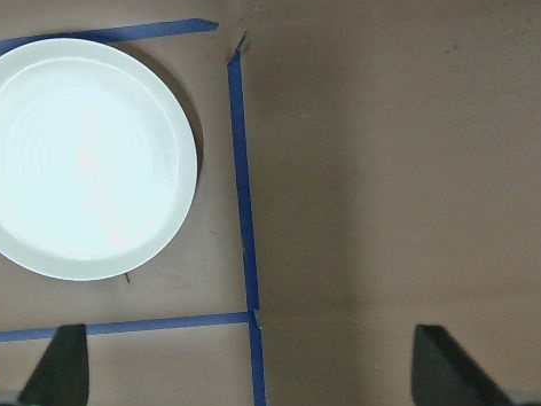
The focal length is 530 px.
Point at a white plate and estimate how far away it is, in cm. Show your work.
Position in the image: (72, 153)
Endpoints: (73, 39), (73, 279)
Size in pixels = 279 - 39 = 240 px
True size ≈ 18.4 cm
Distance = focal length * true size / size in pixels = 530 * 18.4 / 240 = 40.6 cm
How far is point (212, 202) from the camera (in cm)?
41.2
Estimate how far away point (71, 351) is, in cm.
12.8
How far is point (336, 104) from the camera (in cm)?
38.8
